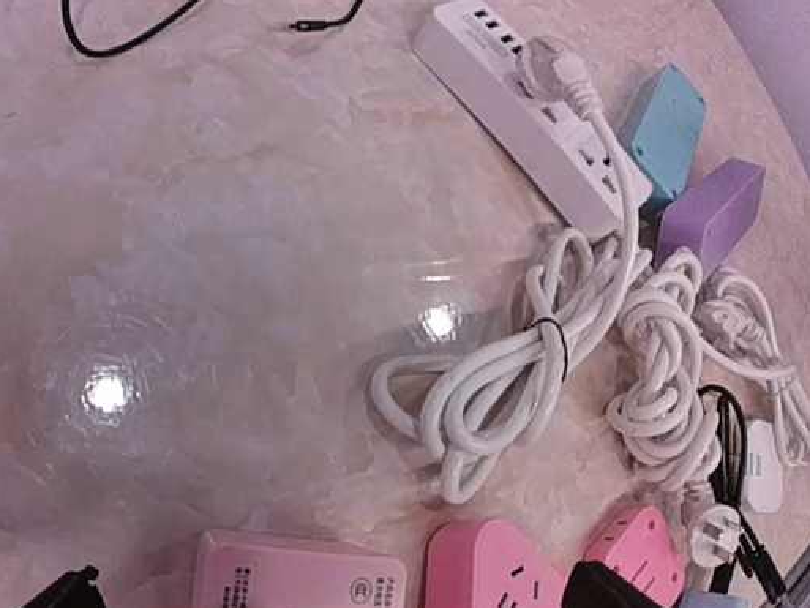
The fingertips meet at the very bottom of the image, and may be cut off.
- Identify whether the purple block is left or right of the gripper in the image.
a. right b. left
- a. right
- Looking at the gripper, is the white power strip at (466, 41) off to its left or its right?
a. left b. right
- b. right
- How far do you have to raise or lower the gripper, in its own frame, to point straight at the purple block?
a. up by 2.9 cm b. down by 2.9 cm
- a. up by 2.9 cm
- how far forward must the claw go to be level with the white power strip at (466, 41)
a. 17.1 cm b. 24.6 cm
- b. 24.6 cm
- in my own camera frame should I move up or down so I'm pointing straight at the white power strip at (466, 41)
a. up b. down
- a. up
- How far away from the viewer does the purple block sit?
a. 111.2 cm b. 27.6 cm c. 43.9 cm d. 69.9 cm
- b. 27.6 cm
